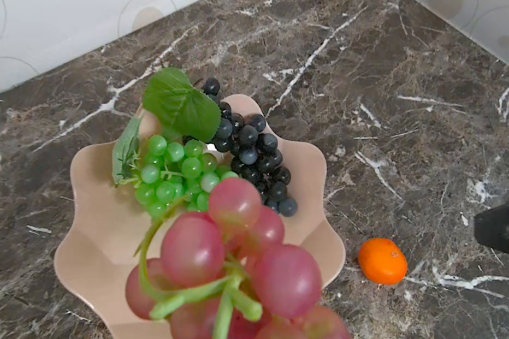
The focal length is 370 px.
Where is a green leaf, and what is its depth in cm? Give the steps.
Pixel: (183, 109)
Opposite edges: (151, 77), (213, 137)
Apparent span = √((213 − 151)² + (137 − 77)²) = 86 px
Real span ≈ 7.5 cm
Distance from the camera = focal length × real span ÷ apparent span = 370 × 7.5 ÷ 86 = 32.3 cm
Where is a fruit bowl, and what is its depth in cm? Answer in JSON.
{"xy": [96, 260], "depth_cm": 32.6}
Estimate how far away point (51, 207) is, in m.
0.39
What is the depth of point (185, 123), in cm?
34.7
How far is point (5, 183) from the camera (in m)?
0.40
